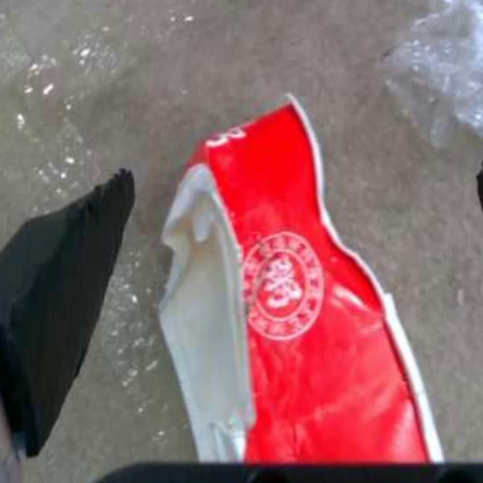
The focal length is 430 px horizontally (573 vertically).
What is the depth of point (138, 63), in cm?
27.5
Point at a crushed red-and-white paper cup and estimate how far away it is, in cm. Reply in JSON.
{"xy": [287, 340], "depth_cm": 18.6}
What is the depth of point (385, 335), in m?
0.198
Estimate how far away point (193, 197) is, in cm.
17.9
